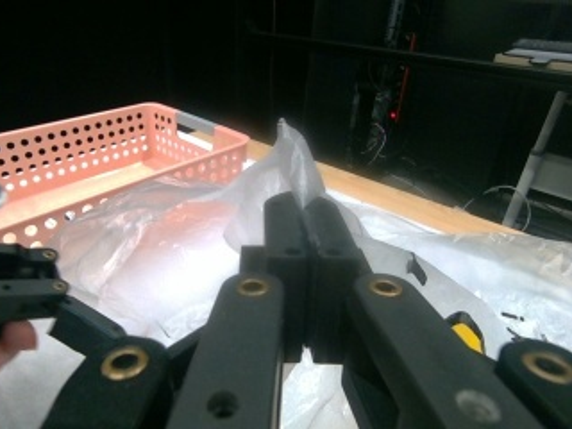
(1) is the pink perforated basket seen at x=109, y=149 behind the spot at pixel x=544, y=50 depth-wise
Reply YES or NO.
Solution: NO
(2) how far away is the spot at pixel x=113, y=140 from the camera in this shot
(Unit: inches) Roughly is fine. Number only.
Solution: 20
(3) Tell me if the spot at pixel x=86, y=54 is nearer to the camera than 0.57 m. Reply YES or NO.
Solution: NO
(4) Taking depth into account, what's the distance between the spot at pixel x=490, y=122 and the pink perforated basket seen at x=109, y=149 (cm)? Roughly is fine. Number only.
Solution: 154
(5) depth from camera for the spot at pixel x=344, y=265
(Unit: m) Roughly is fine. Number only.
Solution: 0.08
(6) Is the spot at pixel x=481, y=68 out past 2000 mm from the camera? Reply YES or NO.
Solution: NO
